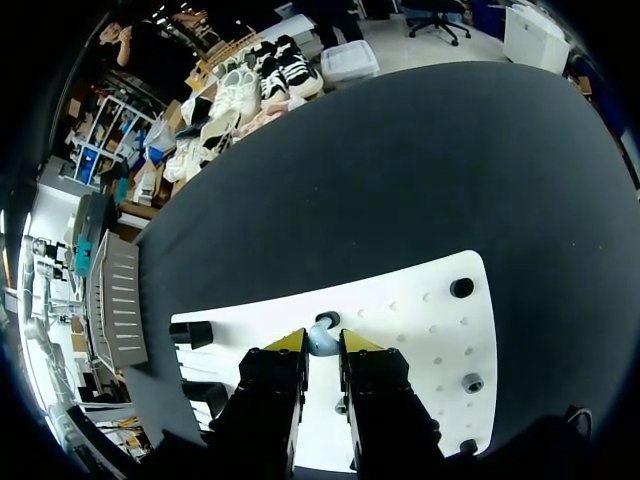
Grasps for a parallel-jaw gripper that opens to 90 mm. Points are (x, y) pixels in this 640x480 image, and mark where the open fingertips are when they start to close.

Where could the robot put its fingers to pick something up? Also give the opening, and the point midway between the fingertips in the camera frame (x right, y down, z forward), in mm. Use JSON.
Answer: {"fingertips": [[210, 311], [213, 354]], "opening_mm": 39, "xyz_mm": [-96, 70, 152]}

